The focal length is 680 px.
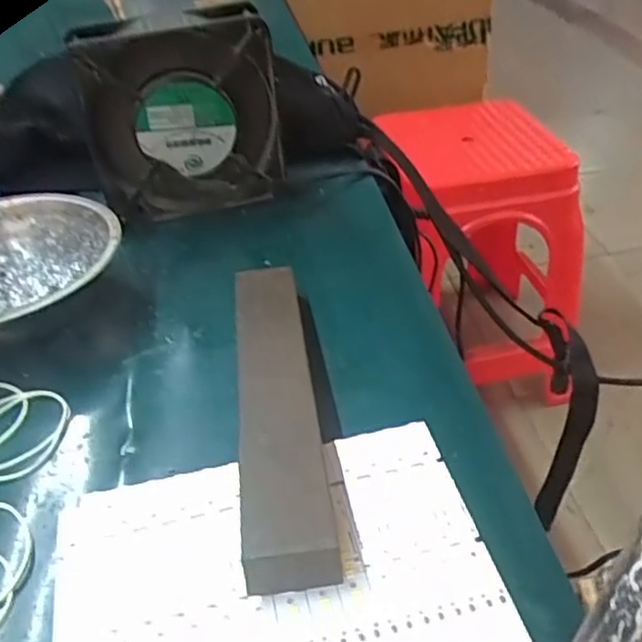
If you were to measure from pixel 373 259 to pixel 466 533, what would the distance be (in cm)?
19.9

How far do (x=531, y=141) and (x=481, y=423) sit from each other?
0.875 metres

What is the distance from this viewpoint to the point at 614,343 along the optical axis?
129.9 centimetres

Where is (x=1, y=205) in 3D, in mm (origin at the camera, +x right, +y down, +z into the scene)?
(-191, -69, 410)

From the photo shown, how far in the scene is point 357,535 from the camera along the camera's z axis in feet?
0.824

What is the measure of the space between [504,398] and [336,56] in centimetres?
77.8

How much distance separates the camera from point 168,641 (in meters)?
0.225

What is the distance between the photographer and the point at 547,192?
1.050 metres

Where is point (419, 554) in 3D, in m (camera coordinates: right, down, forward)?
(0.035, 0.083, 0.244)

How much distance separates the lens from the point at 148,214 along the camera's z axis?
44.8cm

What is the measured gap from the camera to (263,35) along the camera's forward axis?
0.405m

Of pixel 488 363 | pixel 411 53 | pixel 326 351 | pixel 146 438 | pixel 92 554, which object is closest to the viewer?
pixel 92 554

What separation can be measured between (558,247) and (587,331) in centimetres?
27.8

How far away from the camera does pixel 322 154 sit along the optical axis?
20.37 inches

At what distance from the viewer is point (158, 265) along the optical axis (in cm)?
41.2

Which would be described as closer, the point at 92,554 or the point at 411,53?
the point at 92,554

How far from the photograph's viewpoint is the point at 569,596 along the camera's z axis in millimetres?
242

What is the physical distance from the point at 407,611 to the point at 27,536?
0.152 meters

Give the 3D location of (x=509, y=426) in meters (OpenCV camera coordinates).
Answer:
(0.335, 0.188, 1.216)

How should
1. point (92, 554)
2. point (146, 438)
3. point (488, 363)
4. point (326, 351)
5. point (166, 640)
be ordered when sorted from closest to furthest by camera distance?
point (166, 640)
point (92, 554)
point (146, 438)
point (326, 351)
point (488, 363)

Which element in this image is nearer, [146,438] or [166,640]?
[166,640]

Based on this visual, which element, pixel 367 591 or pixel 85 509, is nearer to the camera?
pixel 367 591

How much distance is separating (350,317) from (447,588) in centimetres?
16.4
